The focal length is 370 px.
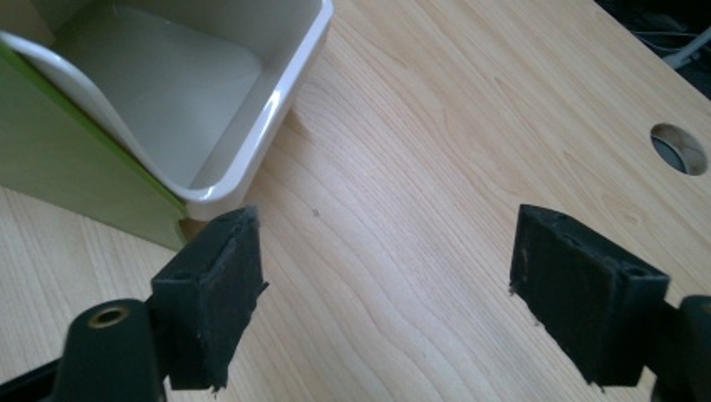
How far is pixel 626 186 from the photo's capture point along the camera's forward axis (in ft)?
0.850

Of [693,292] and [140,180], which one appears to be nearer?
[140,180]

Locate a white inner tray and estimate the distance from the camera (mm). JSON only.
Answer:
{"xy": [180, 92], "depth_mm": 215}

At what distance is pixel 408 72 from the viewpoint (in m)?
0.264

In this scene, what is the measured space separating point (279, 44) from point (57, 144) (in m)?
0.143

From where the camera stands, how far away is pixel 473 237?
21.7 centimetres

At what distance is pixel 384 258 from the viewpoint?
201mm

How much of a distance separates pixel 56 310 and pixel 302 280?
10.8cm

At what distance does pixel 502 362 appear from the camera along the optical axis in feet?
0.621

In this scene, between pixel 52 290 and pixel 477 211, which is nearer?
pixel 52 290

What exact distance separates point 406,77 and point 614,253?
0.218m

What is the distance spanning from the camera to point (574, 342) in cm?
7.4

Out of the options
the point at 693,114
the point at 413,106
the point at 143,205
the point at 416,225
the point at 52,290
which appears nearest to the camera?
the point at 143,205

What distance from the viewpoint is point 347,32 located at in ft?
0.886

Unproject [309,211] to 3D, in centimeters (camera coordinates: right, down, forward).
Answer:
(-2.5, 0.6, 20.4)

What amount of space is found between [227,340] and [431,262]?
0.487 ft

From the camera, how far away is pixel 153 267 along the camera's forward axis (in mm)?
175

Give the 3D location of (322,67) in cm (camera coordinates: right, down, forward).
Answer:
(-2.2, -9.1, 25.0)
